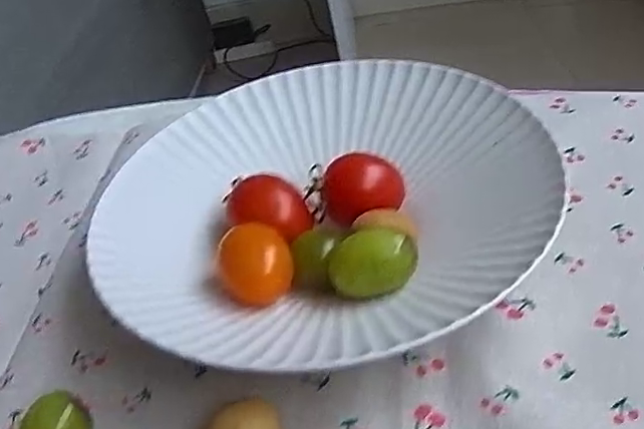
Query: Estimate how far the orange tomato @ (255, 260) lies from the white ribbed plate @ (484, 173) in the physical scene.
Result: Looks like 11.3 cm.
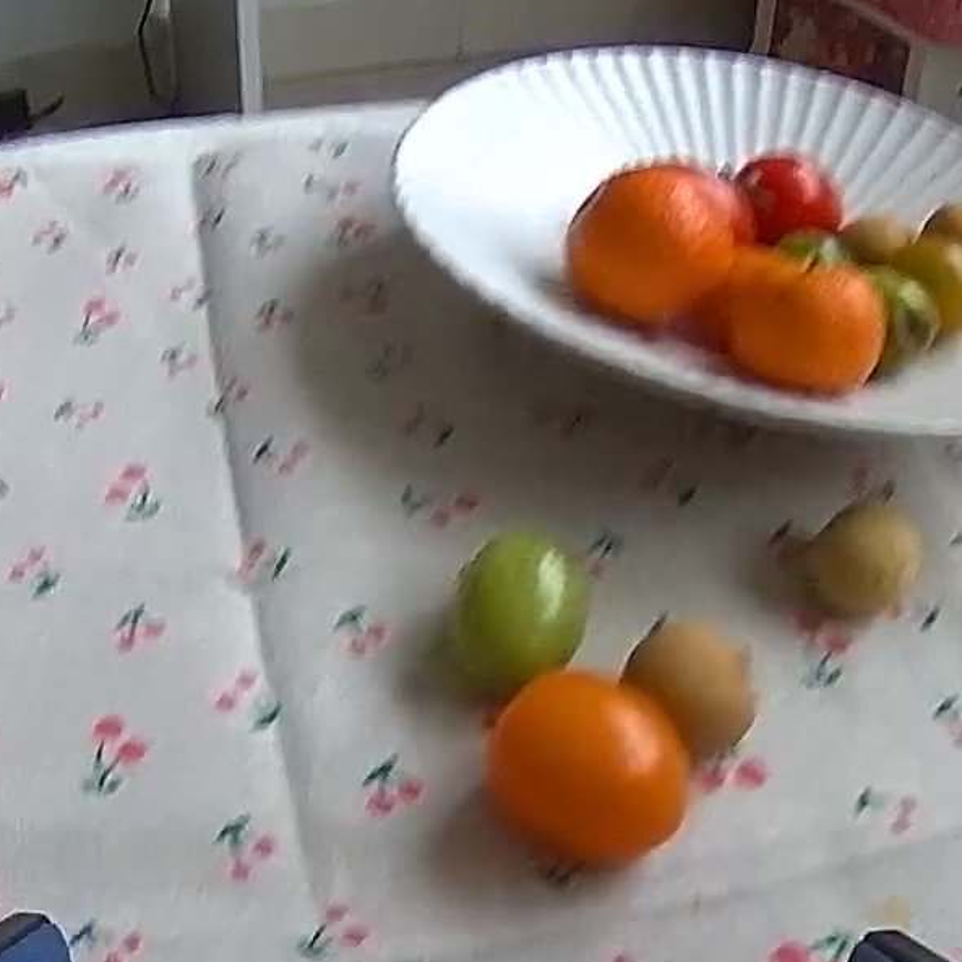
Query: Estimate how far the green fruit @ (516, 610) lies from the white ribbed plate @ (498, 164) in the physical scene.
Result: Looks like 16.9 cm.
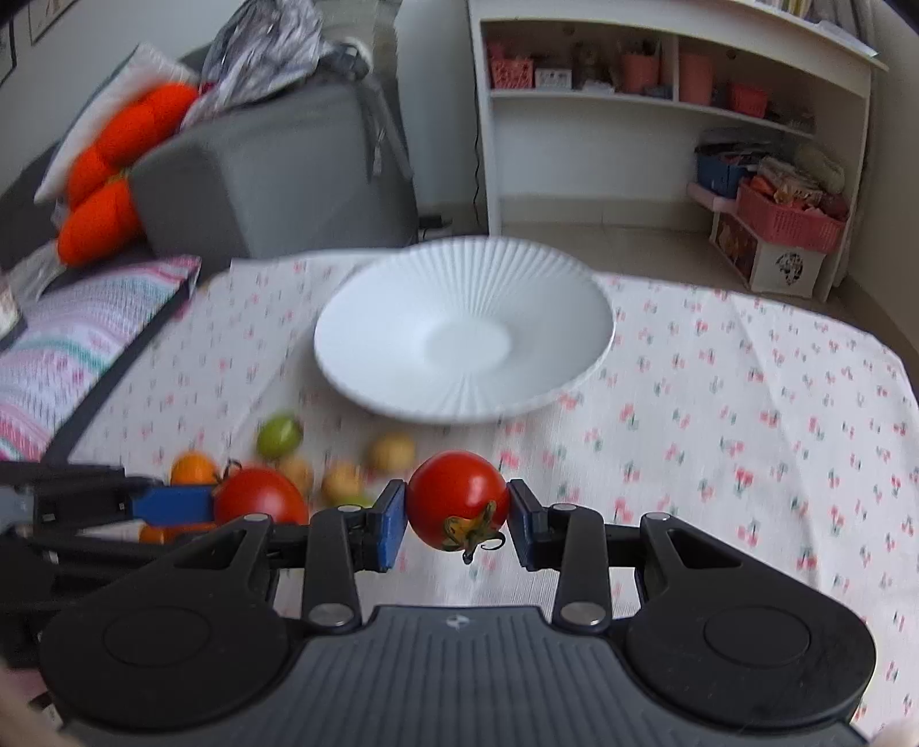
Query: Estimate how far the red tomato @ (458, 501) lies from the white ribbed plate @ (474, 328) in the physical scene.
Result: Looks like 22.2 cm.
